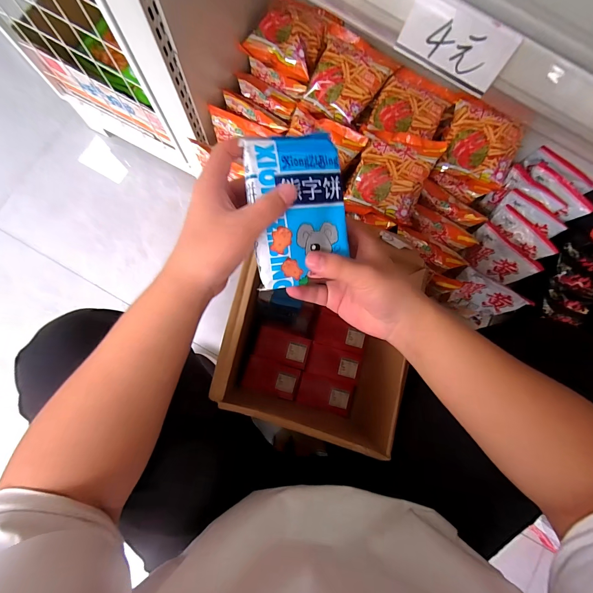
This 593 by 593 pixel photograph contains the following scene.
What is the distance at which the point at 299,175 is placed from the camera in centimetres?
27.5

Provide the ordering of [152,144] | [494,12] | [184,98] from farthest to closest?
1. [152,144]
2. [184,98]
3. [494,12]

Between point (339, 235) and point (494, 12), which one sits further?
point (339, 235)

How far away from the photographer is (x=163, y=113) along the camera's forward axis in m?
0.550

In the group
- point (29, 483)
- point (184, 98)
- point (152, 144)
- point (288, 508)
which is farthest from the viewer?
point (152, 144)

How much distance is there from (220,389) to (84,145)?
80.0 cm

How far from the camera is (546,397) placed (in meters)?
0.268

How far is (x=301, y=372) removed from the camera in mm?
600

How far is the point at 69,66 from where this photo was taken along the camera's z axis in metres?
0.582

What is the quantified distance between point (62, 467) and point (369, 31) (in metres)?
0.427

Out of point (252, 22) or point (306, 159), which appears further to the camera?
point (252, 22)

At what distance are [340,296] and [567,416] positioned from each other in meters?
0.220

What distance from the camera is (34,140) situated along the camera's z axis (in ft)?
2.594

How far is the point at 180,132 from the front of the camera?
576 mm

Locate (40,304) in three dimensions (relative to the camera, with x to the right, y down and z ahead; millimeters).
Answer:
(-632, 21, 764)

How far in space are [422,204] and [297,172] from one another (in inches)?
15.95

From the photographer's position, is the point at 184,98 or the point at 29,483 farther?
the point at 184,98

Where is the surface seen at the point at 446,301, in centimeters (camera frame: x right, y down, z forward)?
(32.1, 1.1, 65.9)

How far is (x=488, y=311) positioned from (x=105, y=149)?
1004 millimetres

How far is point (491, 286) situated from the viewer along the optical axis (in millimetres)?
586

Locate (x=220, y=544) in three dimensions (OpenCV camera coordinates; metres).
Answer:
(-0.069, 0.225, 0.281)

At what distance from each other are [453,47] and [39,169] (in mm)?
960

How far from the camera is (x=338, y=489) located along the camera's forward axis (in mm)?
375
